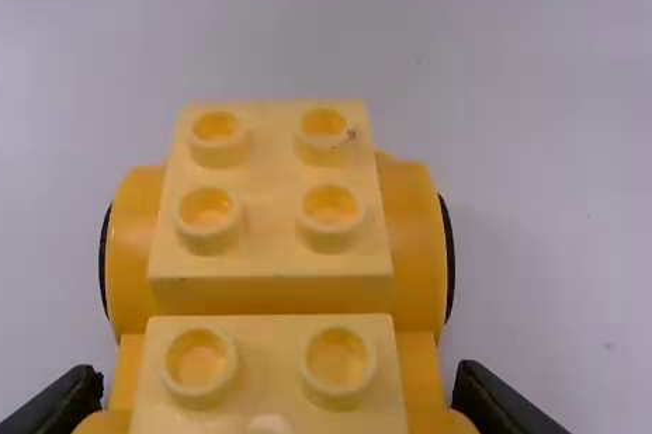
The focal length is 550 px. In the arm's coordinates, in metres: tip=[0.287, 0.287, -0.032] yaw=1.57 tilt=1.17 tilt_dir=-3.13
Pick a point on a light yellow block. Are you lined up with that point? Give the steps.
Light yellow block: at (270, 419)
Where the gripper would land, going straight down: (278, 396)
Error right in the image: about 0.000 m
Error up in the image: about -0.014 m
Image right, in the arm's axes = (cos(yaw), sin(yaw)) = (cos(1.57), sin(1.57)) = (0.001, 1.000)
Image up, in the arm's axes = (-sin(yaw), cos(yaw)) = (-1.000, 0.001)
Move = error right * image right + error up * image up = 0.000 * (0.001, 1.000) + (-0.014) * (-1.000, 0.001) = (0.014, 0.000) m
New position = tip + move = (0.287, 0.287) + (0.014, 0.000) = (0.301, 0.287) m
Distance to move = sqrt(0.014^2 + 0.000^2) = 0.014 m
Lined up (within 0.02 m)? 0.014 < 0.02, so yes
